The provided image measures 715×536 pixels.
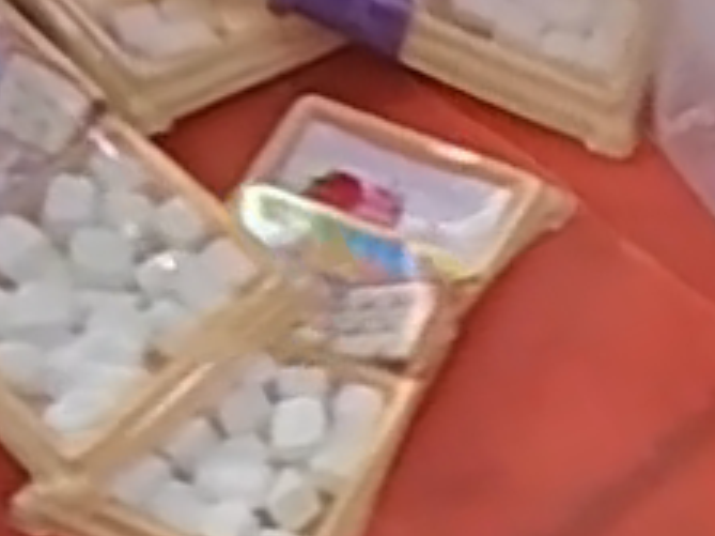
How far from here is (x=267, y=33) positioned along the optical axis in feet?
1.697

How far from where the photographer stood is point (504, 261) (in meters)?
0.490

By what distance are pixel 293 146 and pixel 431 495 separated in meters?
0.098

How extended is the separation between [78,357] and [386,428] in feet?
0.234

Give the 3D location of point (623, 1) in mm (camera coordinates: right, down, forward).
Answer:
(69, -69, 517)

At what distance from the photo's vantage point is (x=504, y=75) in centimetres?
50.7

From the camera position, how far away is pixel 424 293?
0.468 metres

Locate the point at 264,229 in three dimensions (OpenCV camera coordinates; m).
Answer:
(-0.022, -0.009, 0.477)

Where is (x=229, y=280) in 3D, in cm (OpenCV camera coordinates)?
(-2.9, 0.3, 46.1)

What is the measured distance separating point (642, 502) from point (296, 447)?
3.12 inches

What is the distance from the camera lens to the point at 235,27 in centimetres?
51.8

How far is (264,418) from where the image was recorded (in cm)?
45.7

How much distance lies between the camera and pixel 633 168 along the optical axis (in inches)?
19.88

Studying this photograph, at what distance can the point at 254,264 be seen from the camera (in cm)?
46.7

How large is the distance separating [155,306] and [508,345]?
87 mm

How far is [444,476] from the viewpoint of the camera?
46.6 centimetres
